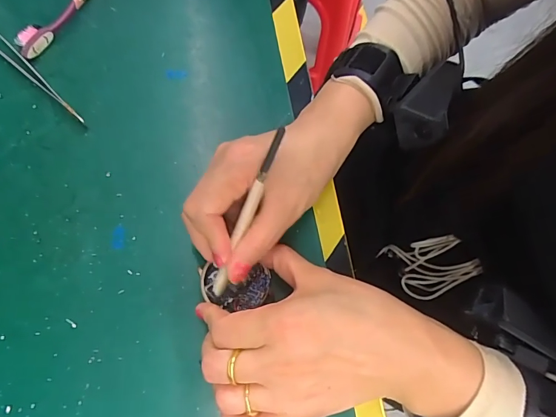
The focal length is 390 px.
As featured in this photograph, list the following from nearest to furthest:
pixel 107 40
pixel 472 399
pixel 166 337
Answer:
pixel 472 399 → pixel 166 337 → pixel 107 40

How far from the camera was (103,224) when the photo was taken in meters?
0.262

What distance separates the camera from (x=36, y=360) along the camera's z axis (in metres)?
0.228

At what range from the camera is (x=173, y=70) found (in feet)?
1.015

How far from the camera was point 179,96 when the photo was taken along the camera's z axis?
1.006 feet

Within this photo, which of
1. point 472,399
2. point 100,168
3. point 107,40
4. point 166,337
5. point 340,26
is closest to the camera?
point 472,399

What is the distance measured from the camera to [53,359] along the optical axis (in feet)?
0.751

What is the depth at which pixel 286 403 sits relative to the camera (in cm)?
20.5

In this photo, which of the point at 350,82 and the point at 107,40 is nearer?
the point at 350,82

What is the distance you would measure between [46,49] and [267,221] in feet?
0.810

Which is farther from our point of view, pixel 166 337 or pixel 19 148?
pixel 19 148

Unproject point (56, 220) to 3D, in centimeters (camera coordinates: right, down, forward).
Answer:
(-15.5, 0.8, 26.0)

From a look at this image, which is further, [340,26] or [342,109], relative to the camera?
[340,26]

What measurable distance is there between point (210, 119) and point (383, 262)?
0.239 m

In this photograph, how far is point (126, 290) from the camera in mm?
248

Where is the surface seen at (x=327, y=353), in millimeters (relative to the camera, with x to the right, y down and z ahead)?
(25, 74, 200)

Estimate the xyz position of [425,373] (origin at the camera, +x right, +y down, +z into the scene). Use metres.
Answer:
(0.077, 0.087, 0.209)

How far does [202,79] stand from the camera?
0.312m

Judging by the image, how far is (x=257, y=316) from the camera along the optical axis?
20.6cm

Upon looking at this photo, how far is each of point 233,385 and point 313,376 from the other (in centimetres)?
4.3

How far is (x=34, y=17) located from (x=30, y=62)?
5.7 cm

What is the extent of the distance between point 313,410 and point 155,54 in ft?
0.939

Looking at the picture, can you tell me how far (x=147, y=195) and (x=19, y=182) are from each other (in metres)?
0.094
